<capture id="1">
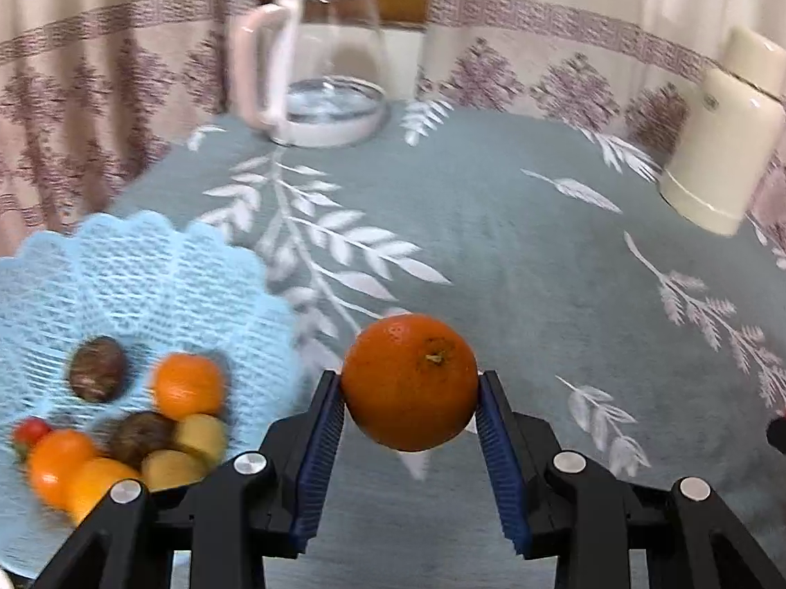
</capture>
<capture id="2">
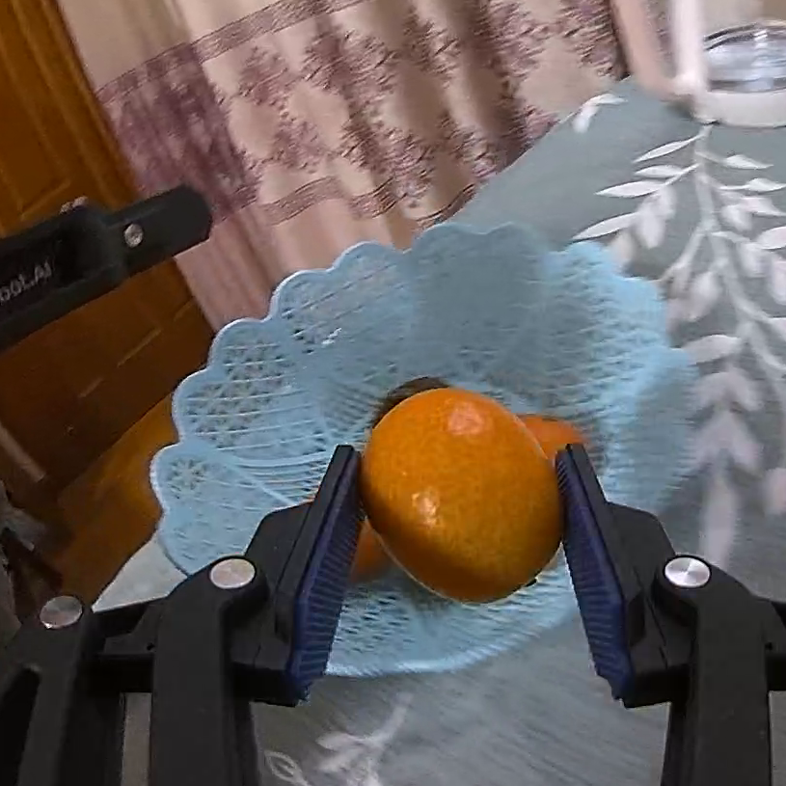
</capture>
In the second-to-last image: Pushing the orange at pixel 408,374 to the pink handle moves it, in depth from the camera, farther
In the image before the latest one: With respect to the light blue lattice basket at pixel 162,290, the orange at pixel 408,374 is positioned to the right in the frame.
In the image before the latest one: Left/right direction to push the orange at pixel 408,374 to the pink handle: left.
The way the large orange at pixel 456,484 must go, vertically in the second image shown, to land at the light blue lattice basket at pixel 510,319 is up.
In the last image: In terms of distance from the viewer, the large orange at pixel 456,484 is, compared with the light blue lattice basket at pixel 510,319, closer.
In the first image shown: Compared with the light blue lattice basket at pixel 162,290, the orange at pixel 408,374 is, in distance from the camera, closer.
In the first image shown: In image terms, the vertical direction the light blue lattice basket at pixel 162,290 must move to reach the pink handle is up.
